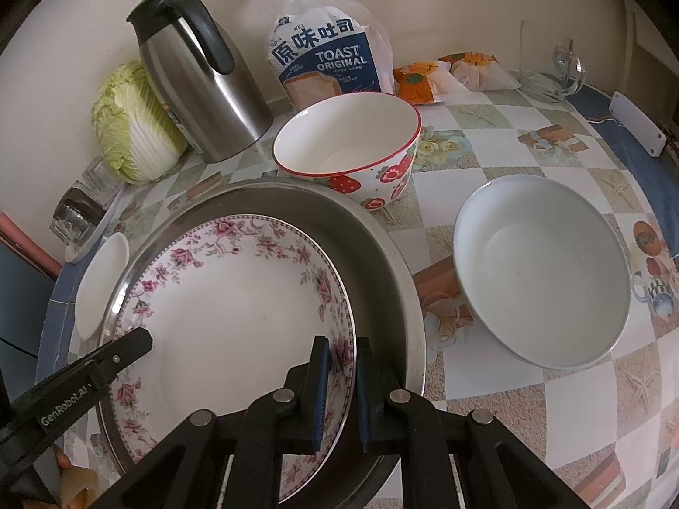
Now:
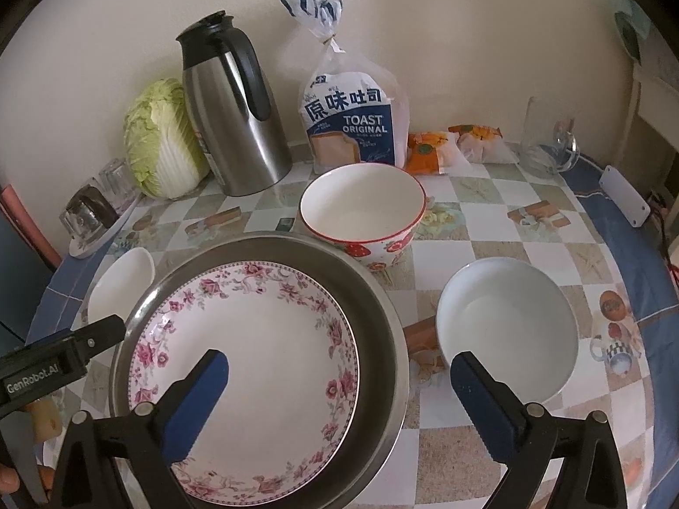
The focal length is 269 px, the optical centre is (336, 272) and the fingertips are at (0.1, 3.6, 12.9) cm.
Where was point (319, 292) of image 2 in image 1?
[298, 238]
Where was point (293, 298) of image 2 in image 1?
[272, 252]
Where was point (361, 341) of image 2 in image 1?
[357, 294]
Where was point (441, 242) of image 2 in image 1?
[447, 171]
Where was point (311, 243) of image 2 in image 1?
[287, 185]
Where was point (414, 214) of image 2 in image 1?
[408, 134]
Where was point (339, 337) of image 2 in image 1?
[328, 291]
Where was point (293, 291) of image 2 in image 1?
[270, 244]
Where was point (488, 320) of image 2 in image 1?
[518, 254]
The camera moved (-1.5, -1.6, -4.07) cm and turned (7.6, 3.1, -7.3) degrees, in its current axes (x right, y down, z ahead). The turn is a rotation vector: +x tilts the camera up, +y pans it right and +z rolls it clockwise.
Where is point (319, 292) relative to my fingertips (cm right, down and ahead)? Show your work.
In image 1: (298, 238)
Lens distortion: small
Without the rotation = (298, 238) rotated by (-7.6, -3.1, 7.3) degrees = (286, 268)
Parallax in x = 286 - 319 = -33 px
Pixels from centre = 286 - 336 = -50 px
Depth = (focal length * move right - pixels from centre * move ahead) / parallax = (269 * (-1.5) - (-50) * (-4.07)) / (-33) = (-403.5 - 203.5) / (-33) = -607 / (-33) = 18.4 cm
Right of the camera = (x - centre x) * depth / focal length = (319 - 336) * 18.4 / 269 = -1.2 cm
Down from the camera = (y - centre y) * depth / focal length = (292 - 272) * 18.4 / 269 = 1.4 cm
From the fingertips = (right, down, depth) - fingertips = (-1.2, 1.4, 18.4) - (0.1, 3.6, 12.9) = (-1.3, -2.2, 5.5) cm
Between the fingers? no
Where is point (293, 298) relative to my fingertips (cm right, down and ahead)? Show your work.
In image 1: (272, 252)
Lens distortion: small
Without the rotation = (272, 252) rotated by (-7.6, -3.1, 7.3) degrees = (257, 279)
Parallax in x = 257 - 293 = -36 px
Pixels from centre = 257 - 336 = -79 px
Depth = (focal length * move right - pixels from centre * move ahead) / parallax = (269 * (-1.5) - (-79) * (-4.07)) / (-36) = (-403.5 - 321.53) / (-36) = -725.03 / (-36) = 20.1 cm
Right of the camera = (x - centre x) * depth / focal length = (293 - 336) * 20.1 / 269 = -3.2 cm
Down from the camera = (y - centre y) * depth / focal length = (298 - 272) * 20.1 / 269 = 1.9 cm
From the fingertips = (right, down, depth) - fingertips = (-3.2, 1.9, 20.1) - (0.1, 3.6, 12.9) = (-3.3, -1.7, 7.2) cm
Between the fingers? no
